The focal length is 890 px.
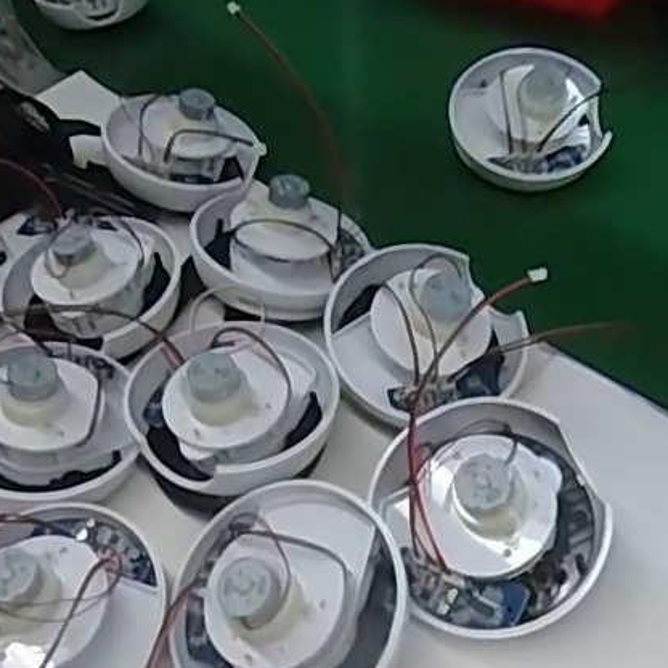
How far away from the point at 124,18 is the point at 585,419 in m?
0.532

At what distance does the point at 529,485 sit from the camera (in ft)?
1.280

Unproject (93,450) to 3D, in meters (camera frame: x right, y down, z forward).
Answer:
(-0.124, 0.060, 0.460)

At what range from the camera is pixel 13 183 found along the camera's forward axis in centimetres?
57.7

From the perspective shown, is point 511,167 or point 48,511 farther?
point 511,167

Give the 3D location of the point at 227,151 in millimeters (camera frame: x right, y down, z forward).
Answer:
(-71, -120, 588)

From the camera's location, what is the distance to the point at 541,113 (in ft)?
1.914

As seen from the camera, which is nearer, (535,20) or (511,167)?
(511,167)

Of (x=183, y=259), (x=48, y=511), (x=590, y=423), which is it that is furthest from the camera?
(x=183, y=259)

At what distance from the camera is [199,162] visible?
0.581 meters

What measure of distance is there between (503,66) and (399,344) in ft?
0.822

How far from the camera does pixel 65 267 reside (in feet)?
1.595

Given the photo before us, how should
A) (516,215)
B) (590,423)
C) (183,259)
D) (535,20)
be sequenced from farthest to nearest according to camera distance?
(535,20) → (516,215) → (183,259) → (590,423)

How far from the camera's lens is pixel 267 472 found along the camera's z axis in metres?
0.413

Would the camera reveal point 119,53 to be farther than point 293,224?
Yes

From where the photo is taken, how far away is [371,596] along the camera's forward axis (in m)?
0.390

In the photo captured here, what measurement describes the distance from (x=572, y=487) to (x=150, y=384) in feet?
0.722

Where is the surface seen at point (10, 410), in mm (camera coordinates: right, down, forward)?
(-157, 37, 431)

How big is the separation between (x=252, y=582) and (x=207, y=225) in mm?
248

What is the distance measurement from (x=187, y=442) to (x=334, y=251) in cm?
15.3

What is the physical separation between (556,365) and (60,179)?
1.142 feet

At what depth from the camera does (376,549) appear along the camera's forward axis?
398mm

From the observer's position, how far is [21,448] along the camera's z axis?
435 millimetres
